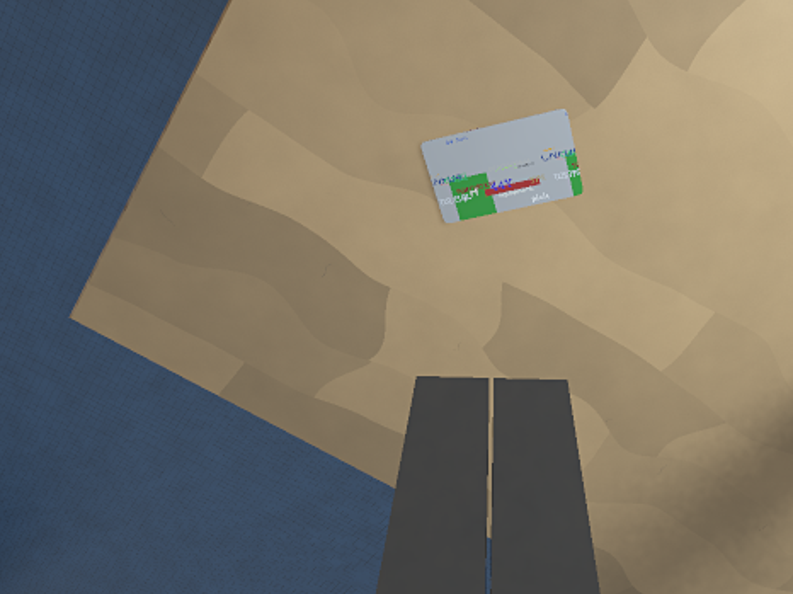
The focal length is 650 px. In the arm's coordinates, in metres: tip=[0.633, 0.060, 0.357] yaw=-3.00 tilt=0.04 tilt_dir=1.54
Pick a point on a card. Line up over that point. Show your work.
Card: pixel (504, 165)
Spot straight below the gripper: (500, 61)
Error right in the picture ≈ 0.003 m
Error up in the picture ≈ -0.061 m
Picture right, in the arm's axes = (cos(yaw), sin(yaw)) = (cos(-3.00), sin(-3.00)) = (-0.990, -0.141)
Picture up, in the arm's axes = (-sin(yaw), cos(yaw)) = (0.141, -0.990)
Move = error right · picture right + error up · picture up = 0.003 · (-0.990, -0.141) + (-0.061) · (0.141, -0.990) = (-0.012, 0.060) m
Goal = tip + move = (0.633, 0.060) + (-0.012, 0.060) = (0.621, 0.120) m
Distance to move = √((-0.012)² + 0.060²) = 0.061 m
Already lined up (within 0.02 m)? 0.061 ≥ 0.02, so no
